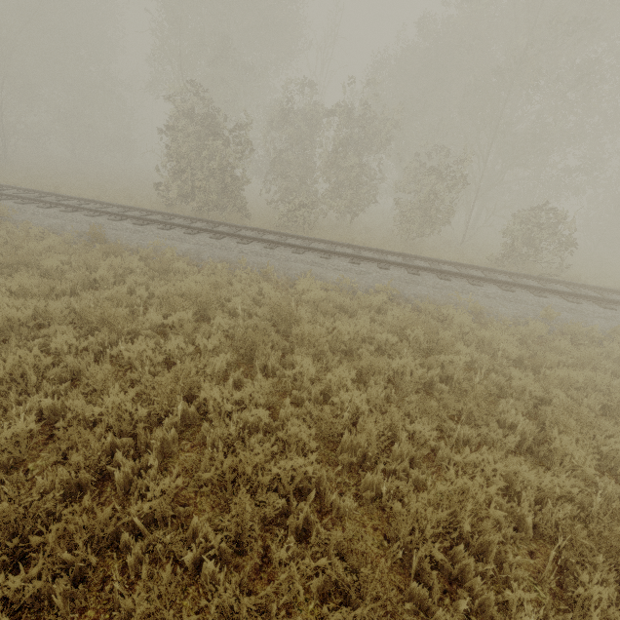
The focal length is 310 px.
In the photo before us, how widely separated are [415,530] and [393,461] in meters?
1.05

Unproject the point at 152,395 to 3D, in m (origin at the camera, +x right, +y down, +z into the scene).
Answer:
(-2.02, 1.09, 4.00)

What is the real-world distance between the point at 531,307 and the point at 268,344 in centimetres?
816

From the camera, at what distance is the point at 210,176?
15417 mm

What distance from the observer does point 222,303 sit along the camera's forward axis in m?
7.78

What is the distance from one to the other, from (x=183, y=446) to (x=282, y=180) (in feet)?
56.0

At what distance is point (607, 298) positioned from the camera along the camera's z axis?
9911 millimetres

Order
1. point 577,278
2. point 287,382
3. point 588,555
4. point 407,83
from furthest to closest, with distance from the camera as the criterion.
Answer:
1. point 407,83
2. point 577,278
3. point 287,382
4. point 588,555

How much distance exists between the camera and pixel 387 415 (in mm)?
4532

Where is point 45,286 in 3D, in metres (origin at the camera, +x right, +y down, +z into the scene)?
(-5.47, -0.50, 6.44)

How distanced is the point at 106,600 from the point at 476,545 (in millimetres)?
3468

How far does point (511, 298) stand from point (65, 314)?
1157 centimetres

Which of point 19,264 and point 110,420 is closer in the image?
point 110,420

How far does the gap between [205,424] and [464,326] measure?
6.52 m

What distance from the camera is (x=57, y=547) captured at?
8.23 ft

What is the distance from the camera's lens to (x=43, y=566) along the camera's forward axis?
94.2 inches

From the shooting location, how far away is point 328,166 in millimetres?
15958

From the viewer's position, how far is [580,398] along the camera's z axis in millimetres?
5624

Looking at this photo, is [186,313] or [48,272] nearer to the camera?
[186,313]

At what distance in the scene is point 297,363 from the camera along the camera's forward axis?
548 centimetres

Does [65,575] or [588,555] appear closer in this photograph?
[65,575]

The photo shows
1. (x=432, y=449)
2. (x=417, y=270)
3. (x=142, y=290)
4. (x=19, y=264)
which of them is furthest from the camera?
(x=417, y=270)

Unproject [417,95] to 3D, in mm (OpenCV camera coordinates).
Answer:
(7483, -14964, 21701)
